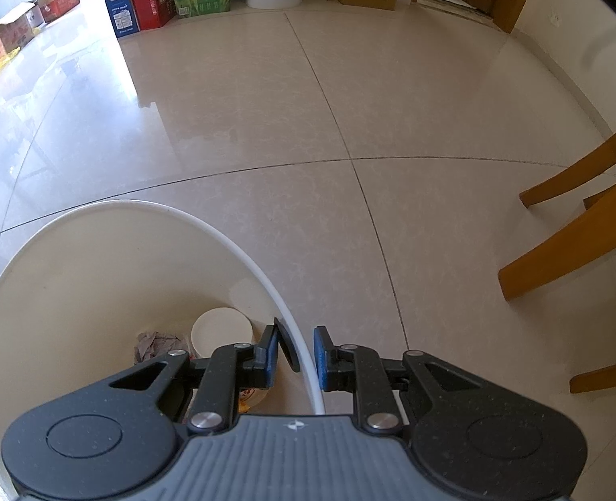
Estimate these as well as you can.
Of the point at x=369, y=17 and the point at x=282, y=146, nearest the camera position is the point at x=282, y=146.
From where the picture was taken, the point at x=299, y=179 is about 19 in away.
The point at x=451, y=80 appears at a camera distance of 28 in.
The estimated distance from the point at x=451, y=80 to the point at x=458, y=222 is 20 in.
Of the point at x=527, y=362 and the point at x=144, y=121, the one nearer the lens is the point at x=527, y=362.
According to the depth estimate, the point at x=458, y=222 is 19 in from the camera.
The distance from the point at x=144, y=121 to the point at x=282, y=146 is 12 in.
